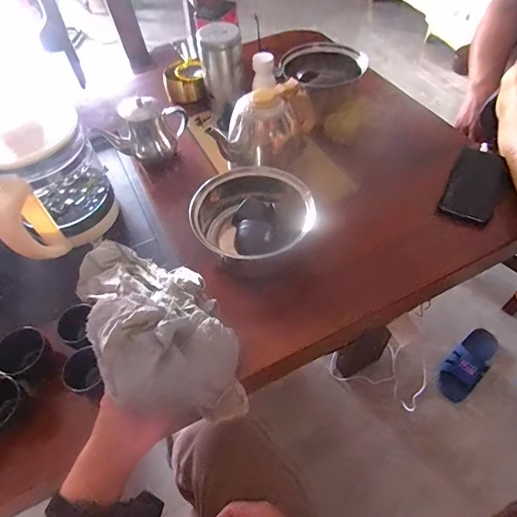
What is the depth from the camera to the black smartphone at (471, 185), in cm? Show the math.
Edge pixels: (484, 144), (455, 219)
Physical size parallel to the image plane: about 13.4 cm
Size in the image = sqrt((484 - 455)^2 + (219 - 144)^2) = 80 px
Focal length: about 380 px
Distance from the camera = focal length * physical size / size in the image = 380 * 13.4 / 80 = 63.6 cm
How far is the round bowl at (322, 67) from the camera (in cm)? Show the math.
Edge pixels: (278, 63), (368, 63)
Physical size parallel to the image plane: about 17.6 cm
Size in the image = 368 - 278 = 90 px
Distance from the camera = focal length * physical size / size in the image = 380 * 17.6 / 90 = 74.3 cm
